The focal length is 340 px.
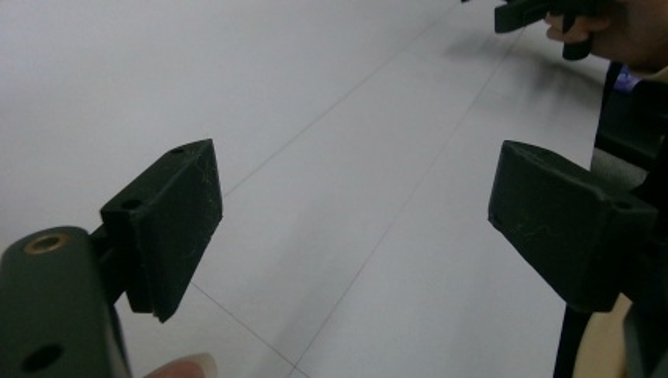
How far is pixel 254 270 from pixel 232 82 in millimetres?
167

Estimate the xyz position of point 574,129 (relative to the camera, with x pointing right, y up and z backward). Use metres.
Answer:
(0.224, 0.055, -0.316)

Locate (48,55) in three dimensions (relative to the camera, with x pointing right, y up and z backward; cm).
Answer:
(-22.1, 10.3, -26.3)

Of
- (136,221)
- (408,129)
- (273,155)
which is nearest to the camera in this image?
(136,221)

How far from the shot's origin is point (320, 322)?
0.551 feet

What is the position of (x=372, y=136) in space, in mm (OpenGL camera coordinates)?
(30, 41, -265)

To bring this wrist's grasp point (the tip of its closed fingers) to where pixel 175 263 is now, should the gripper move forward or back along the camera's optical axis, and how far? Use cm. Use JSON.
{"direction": "back", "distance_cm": 3.2}

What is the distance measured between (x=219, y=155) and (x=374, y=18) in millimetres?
275

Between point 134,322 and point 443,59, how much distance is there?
35.5 centimetres

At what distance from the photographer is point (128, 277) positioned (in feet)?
0.228

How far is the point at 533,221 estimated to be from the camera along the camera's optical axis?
84 millimetres

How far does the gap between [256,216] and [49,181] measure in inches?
4.62

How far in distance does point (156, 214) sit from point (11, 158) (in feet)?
0.656

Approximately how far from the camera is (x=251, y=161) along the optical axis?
227 millimetres

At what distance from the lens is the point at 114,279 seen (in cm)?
6.8

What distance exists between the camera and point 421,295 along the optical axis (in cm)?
18.7

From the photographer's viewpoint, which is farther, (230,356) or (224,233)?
(224,233)

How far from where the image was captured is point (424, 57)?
1.174ft

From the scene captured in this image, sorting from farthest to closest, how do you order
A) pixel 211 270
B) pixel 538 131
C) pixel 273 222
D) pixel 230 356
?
pixel 538 131 → pixel 273 222 → pixel 211 270 → pixel 230 356

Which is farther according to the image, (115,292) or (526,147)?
(526,147)

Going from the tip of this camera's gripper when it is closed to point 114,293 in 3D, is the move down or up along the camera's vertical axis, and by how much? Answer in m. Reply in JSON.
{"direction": "down", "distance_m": 0.026}

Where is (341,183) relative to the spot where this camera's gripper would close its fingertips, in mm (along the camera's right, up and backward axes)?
(0, -1, -120)

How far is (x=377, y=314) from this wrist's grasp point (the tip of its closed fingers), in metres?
0.099

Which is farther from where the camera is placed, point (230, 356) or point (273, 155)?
point (273, 155)

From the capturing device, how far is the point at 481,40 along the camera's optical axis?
40.6cm

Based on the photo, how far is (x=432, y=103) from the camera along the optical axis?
307 millimetres

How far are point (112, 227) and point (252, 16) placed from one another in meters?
0.342
